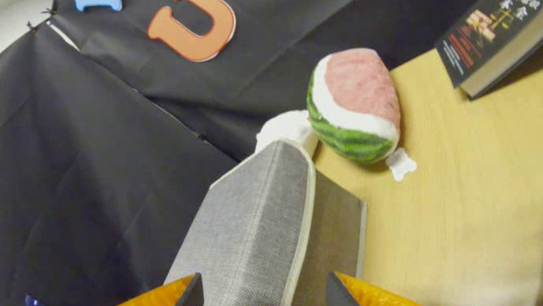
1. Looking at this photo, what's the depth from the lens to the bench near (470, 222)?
0.204 m from the camera.
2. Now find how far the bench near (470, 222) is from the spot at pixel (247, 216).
Just about 0.242 m.
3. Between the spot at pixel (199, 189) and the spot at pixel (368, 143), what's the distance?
Approximately 0.851 m.
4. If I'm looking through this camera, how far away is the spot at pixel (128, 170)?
About 0.937 m.
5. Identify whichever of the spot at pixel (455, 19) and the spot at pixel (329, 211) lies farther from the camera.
The more distant is the spot at pixel (455, 19).
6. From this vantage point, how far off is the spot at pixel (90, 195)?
0.840 m.
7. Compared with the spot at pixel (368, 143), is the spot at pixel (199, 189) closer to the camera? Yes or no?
no
